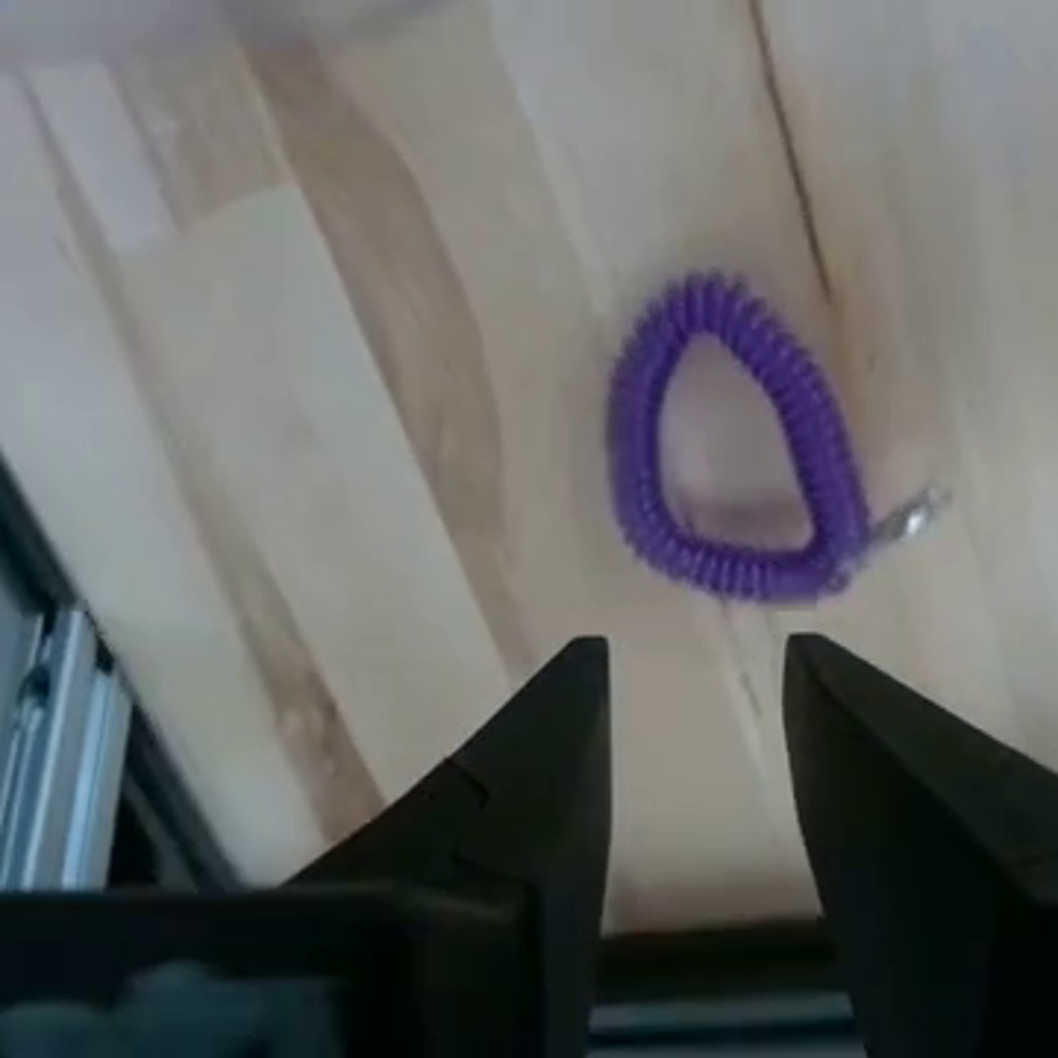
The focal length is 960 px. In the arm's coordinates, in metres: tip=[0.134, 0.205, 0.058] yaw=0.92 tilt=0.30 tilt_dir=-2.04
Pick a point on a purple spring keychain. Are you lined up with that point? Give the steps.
Purple spring keychain: at (733, 442)
Spot straight below the gripper: (793, 488)
Error right in the image ≈ -0.010 m
Error up in the image ≈ 0.007 m
Image right, in the arm's axes = (cos(yaw), sin(yaw)) = (cos(0.92), sin(0.92)) = (0.606, 0.796)
Image up, in the arm's axes = (-sin(yaw), cos(yaw)) = (-0.796, 0.606)
Move = error right × image right + error up × image up = -0.010 × (0.606, 0.796) + 0.007 × (-0.796, 0.606) = (-0.012, -0.004) m
Target = tip + move = (0.134, 0.205) + (-0.012, -0.004) = (0.122, 0.201) m
Length of the move = √((-0.012)² + (-0.004)²) = 0.013 m
Lined up (within 0.02 m)? 0.013 < 0.02, so yes
